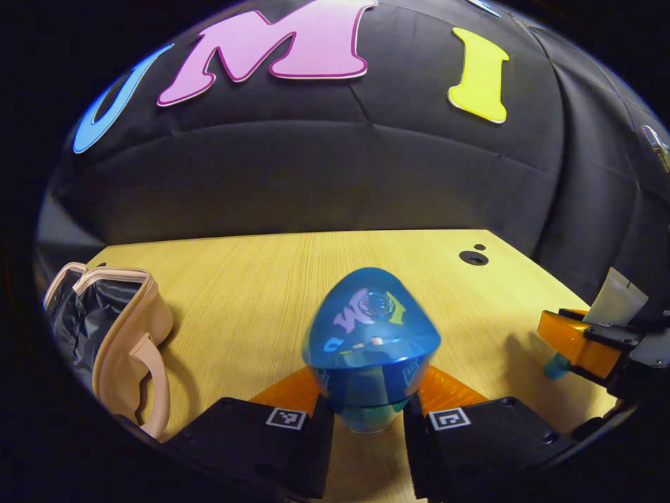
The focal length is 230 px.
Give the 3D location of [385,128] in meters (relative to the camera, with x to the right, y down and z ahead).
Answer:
(0.070, -0.217, 0.290)

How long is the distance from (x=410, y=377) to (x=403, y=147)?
1.151 ft

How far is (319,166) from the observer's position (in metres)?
0.32

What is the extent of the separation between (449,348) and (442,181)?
313mm

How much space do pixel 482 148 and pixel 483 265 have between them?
247 mm

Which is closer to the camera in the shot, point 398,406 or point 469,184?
point 398,406

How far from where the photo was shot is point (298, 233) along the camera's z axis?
1.346ft

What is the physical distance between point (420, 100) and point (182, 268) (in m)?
0.50

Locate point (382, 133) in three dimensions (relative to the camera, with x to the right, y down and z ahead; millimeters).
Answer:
(65, -209, 295)

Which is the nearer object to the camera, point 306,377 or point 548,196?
point 306,377

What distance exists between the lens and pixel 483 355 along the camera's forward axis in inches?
6.82

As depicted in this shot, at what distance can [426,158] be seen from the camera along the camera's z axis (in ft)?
1.04

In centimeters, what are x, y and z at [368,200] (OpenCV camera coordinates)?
(5.5, -9.9, 37.1)

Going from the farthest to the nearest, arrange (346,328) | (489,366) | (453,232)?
1. (453,232)
2. (489,366)
3. (346,328)

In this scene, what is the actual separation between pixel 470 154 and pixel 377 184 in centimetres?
18.8

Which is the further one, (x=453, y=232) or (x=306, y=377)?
(x=453, y=232)

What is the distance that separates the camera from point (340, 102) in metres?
0.26

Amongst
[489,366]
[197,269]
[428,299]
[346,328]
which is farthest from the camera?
[197,269]

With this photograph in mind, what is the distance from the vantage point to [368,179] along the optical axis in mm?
344

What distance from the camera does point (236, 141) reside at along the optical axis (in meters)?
0.29

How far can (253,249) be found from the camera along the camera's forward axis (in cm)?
37.0

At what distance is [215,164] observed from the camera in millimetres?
308

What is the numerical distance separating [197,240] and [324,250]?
0.886 ft
